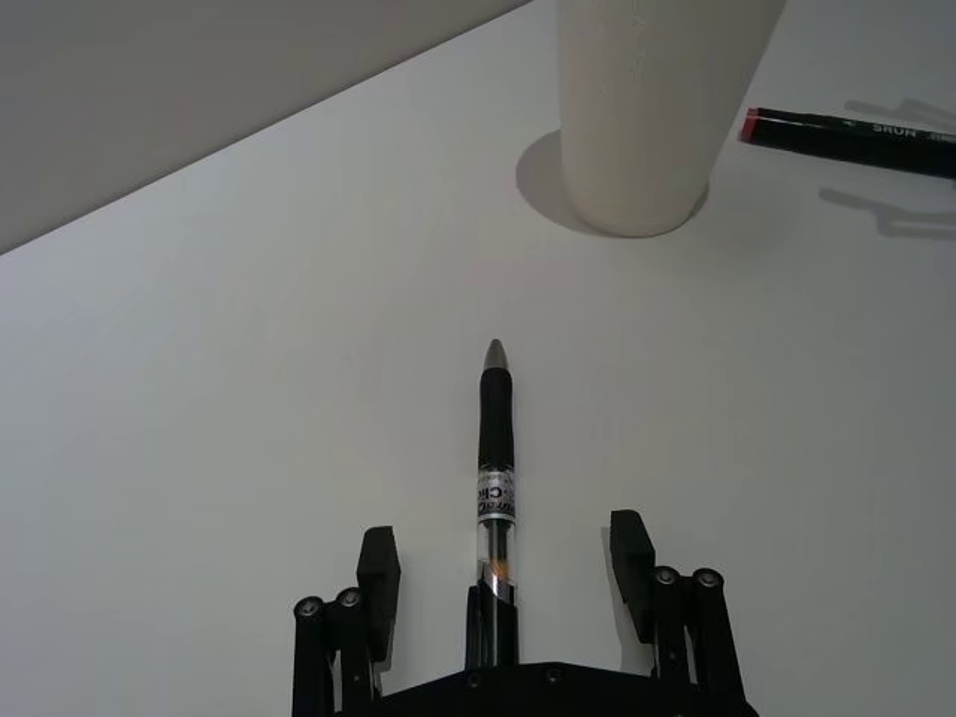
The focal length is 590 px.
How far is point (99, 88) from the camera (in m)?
0.262
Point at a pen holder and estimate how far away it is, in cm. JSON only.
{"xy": [644, 120], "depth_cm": 21.5}
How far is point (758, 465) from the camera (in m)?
0.200
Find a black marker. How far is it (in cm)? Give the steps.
Position in the image: (852, 141)
Edges: (846, 162), (854, 120)
Apparent span = sqrt((854 - 846)^2 + (162 - 120)^2) = 43 px
Physical span ≈ 2.0 cm
Depth = focal length * physical span / apparent span = 590 * 2.0 / 43 = 27.4 cm
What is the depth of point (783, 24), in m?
0.383
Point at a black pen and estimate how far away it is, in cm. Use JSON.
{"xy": [498, 448], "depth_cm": 19.5}
